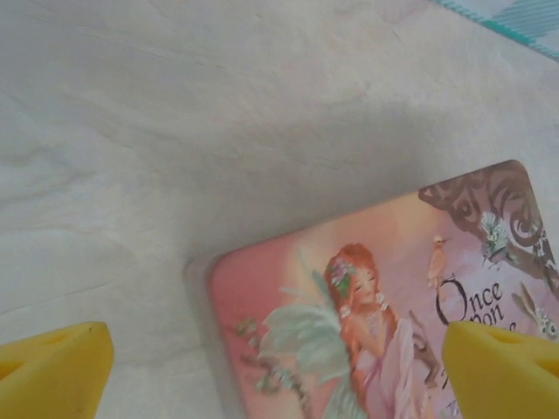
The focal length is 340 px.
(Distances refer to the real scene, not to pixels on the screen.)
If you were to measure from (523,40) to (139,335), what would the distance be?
21.08 inches

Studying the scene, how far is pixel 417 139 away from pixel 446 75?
0.293 ft

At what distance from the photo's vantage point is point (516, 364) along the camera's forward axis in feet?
0.22

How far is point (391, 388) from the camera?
0.18m

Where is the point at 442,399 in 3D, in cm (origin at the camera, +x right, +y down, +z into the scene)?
(9.3, 10.5, 18.9)

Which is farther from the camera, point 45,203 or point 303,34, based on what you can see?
point 303,34

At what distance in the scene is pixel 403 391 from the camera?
17.9cm

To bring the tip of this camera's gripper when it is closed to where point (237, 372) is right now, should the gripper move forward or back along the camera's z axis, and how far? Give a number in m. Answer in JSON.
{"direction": "forward", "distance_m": 0.054}

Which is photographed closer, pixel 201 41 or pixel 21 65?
pixel 21 65

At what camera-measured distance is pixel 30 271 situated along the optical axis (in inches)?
7.54

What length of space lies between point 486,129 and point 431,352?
285mm

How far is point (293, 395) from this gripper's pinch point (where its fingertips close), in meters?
0.08

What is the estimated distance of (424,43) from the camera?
34.7cm

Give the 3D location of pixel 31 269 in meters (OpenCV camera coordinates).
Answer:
(-0.138, 0.033, 0.192)

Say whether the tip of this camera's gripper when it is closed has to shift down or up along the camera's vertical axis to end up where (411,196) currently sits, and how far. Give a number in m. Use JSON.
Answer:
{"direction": "up", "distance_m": 0.043}

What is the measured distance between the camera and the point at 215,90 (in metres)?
0.25

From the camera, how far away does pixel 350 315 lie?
0.562 ft

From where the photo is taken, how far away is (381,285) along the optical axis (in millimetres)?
182

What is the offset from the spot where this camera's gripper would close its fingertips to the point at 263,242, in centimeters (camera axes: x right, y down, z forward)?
(-0.6, -2.0, 6.8)

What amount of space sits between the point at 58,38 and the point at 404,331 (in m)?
0.27

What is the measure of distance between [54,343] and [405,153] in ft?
1.01

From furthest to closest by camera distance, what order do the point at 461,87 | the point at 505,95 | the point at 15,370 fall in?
the point at 505,95, the point at 461,87, the point at 15,370

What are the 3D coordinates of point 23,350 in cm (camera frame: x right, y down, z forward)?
(-5.4, 3.0, 7.3)

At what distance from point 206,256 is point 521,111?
405 mm

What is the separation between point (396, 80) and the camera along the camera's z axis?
0.32 metres

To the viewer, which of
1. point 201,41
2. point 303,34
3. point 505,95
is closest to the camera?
point 201,41
